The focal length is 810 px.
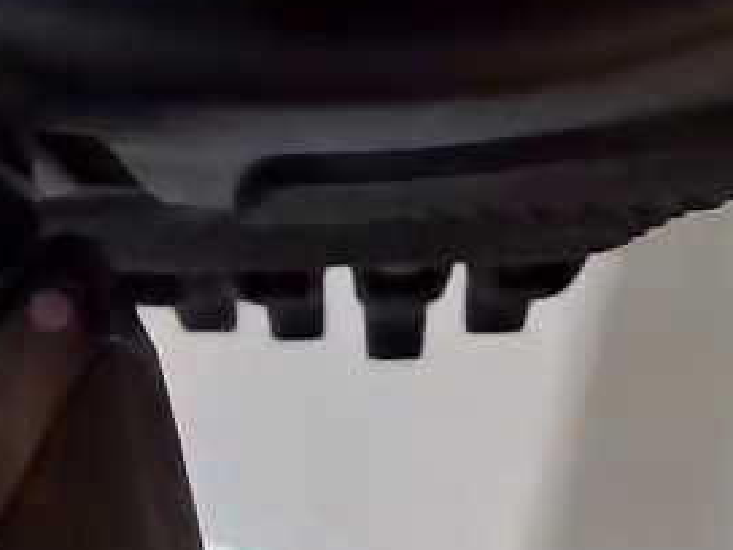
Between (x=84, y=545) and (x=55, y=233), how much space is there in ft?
0.094

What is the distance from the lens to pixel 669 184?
7.4 cm

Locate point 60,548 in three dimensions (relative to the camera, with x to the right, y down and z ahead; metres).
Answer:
(-0.024, 0.021, 0.060)

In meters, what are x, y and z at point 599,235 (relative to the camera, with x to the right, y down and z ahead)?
(0.022, -0.003, 0.084)

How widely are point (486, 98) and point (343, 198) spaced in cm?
1.9

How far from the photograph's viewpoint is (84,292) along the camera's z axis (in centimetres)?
6.7

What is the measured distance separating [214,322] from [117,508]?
0.148 ft

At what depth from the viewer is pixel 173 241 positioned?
8.4cm

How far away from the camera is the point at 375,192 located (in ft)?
0.252

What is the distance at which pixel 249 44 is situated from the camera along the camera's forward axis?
0.205ft

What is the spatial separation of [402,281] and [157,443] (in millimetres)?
40

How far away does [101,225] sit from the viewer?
75 mm

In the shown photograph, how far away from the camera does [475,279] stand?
0.343 ft

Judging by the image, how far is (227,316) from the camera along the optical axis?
111 mm

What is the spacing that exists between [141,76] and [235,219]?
0.071 feet

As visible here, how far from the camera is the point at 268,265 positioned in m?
0.092

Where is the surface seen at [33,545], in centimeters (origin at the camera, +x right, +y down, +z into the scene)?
(-2.5, 2.0, 5.7)

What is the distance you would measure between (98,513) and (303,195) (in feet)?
0.111
